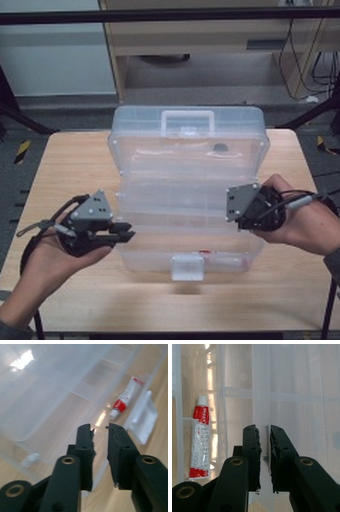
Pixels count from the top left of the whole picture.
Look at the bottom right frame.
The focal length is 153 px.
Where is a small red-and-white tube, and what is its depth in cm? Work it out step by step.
Position in the image: (199, 441)
Endpoints: (199, 477), (203, 396)
Size in the image = sqrt((203 - 199)^2 + (477 - 396)^2) = 81 px
Real size ≈ 13.2 cm
Distance = focal length * real size / size in the image = 153 * 13.2 / 81 = 24.9 cm
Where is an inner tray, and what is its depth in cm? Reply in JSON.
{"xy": [259, 396], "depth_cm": 13.1}
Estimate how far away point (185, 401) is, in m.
0.252
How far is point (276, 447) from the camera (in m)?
0.086
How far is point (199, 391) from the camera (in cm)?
26.2
